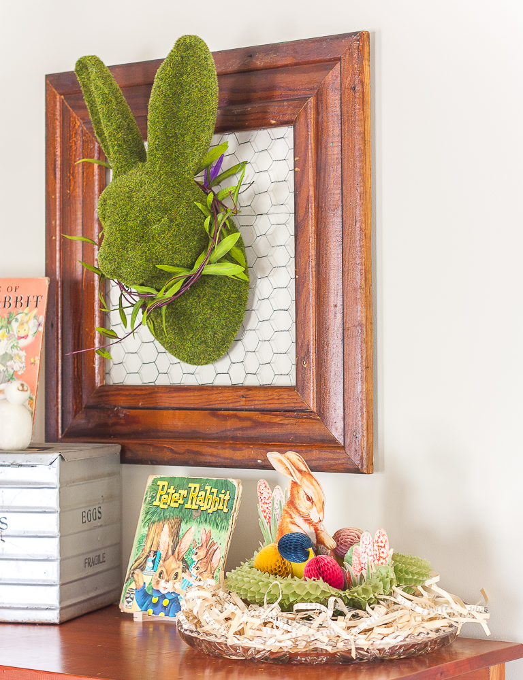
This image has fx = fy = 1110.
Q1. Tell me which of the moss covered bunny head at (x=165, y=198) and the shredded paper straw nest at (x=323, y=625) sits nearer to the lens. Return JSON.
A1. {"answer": "shredded paper straw nest"}

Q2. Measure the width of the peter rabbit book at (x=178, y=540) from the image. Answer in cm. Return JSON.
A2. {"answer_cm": 11.9}

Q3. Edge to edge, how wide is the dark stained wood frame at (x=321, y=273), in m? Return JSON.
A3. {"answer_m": 0.416}

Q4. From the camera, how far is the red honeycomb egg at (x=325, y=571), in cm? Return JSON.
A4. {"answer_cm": 118.8}

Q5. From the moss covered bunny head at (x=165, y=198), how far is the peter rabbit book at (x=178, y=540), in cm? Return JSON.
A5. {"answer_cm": 42.0}

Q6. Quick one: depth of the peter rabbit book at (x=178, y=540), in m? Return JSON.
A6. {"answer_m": 1.368}

